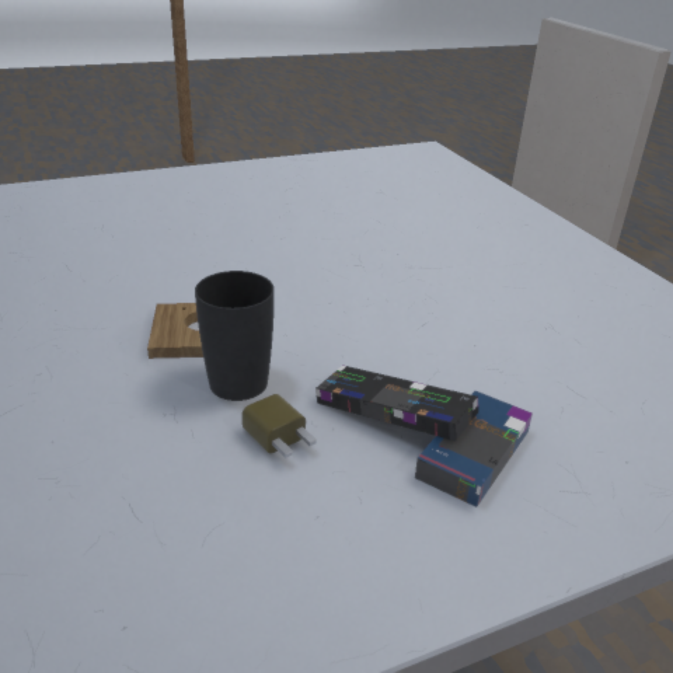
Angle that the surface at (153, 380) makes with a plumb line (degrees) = 90
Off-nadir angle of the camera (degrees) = 57
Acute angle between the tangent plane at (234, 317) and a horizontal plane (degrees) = 89
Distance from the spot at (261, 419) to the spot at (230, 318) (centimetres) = 8.1
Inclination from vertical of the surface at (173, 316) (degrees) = 90
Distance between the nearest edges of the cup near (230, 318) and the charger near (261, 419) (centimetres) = 2.8
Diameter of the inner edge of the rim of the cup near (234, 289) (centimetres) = 6.0
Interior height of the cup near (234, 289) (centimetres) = 8.7
